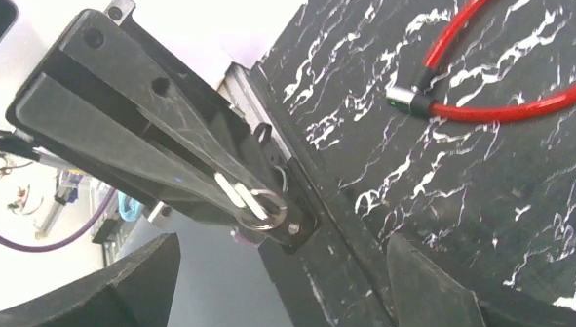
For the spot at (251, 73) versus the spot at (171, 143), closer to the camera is the spot at (171, 143).
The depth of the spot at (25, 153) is 52 centimeters.
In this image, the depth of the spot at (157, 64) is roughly 18 centimeters.
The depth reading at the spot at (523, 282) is 34 centimeters.
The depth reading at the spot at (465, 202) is 40 centimeters.
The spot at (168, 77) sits 19 centimeters from the camera.
